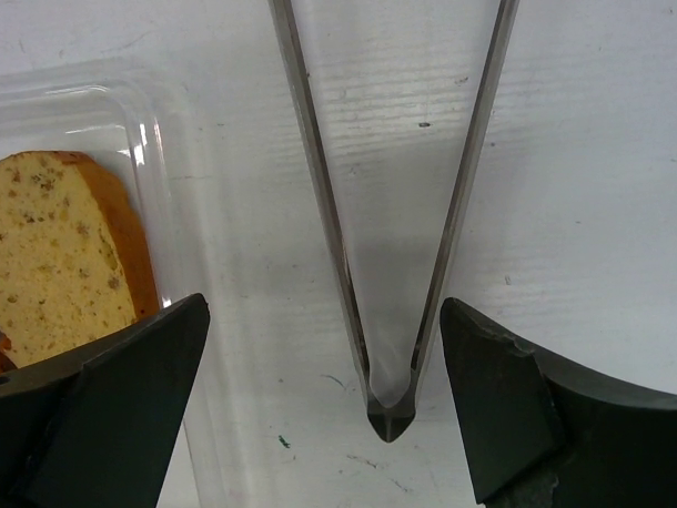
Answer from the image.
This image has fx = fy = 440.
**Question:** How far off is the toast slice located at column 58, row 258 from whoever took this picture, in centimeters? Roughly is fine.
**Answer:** about 18 cm

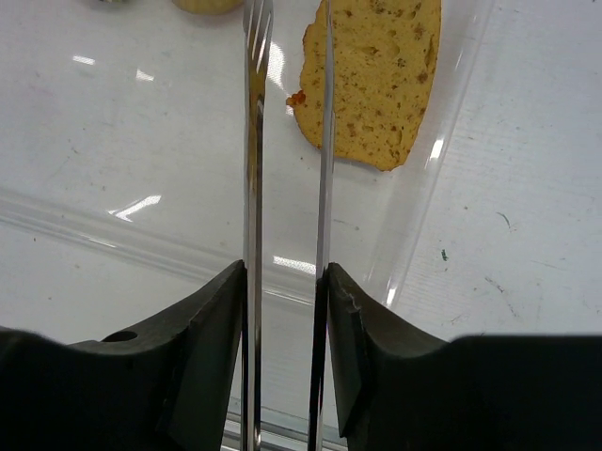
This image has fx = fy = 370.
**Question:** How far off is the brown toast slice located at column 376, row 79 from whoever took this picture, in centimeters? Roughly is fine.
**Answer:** about 21 cm

